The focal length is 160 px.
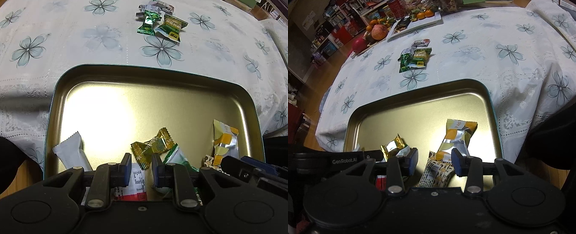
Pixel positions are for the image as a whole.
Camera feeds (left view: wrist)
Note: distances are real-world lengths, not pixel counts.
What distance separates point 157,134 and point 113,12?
0.273 m

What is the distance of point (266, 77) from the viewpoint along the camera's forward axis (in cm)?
33.2

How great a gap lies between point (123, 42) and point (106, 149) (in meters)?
0.186

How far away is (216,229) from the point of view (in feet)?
0.135

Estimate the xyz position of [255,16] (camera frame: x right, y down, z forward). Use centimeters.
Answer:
(51.8, -47.0, 49.0)

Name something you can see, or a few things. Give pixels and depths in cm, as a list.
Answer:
- gold candy (152,146): 18.9 cm
- green-white packet (175,155): 18.9 cm
- red-white packet (138,183): 18.0 cm
- yellow-and-silver packet (225,140): 21.4 cm
- flowered tablecloth (56,44): 23.4 cm
- white packet (71,151): 16.7 cm

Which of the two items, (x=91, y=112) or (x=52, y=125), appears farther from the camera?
(x=91, y=112)

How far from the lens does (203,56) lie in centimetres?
29.1

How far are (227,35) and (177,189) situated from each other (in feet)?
1.406

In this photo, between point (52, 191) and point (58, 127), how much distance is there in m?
0.140

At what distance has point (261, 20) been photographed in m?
0.484

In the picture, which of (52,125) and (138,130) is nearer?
(52,125)

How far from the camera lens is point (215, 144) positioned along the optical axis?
0.219 m

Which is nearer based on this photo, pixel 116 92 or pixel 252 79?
pixel 116 92

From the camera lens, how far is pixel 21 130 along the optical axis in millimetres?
231

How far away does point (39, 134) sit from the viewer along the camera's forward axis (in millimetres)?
243

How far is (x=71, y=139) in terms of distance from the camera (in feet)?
0.575

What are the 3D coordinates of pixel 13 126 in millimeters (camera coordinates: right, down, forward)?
(-249, 17, 227)
